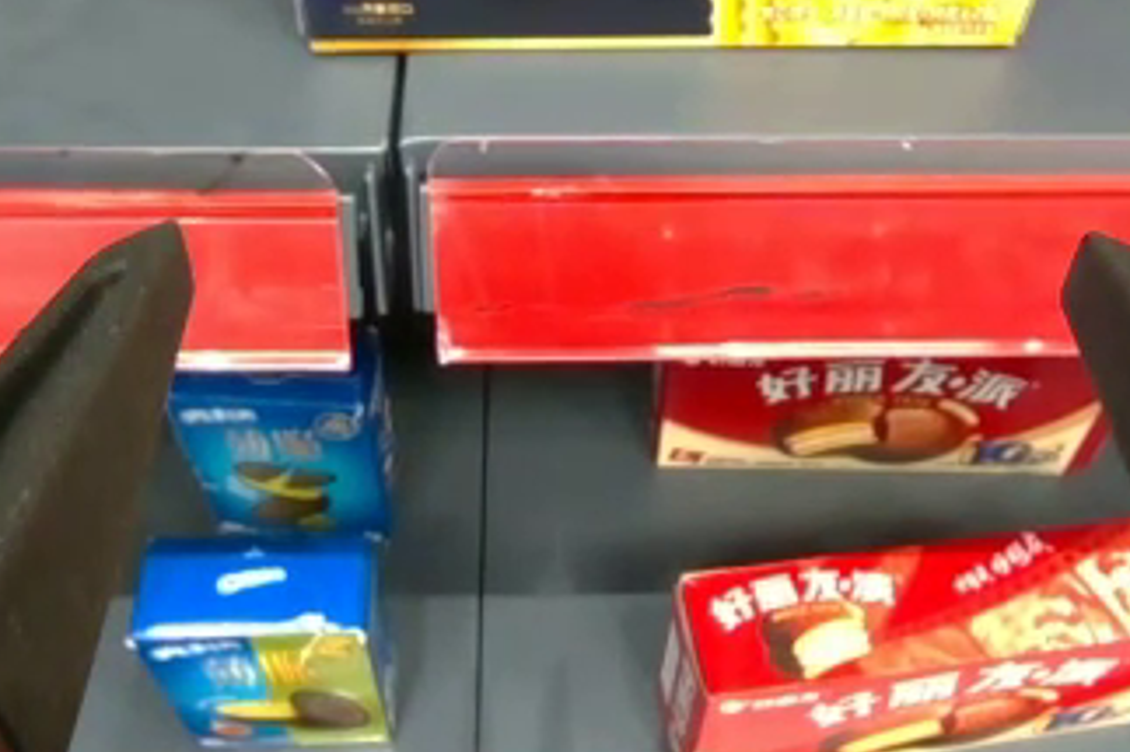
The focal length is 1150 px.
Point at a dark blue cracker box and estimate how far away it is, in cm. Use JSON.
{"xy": [260, 648], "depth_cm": 47.3}
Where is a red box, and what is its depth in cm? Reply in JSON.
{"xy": [858, 410], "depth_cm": 61.4}
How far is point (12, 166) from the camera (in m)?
0.239
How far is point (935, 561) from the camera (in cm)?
49.6
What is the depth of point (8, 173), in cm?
23.9
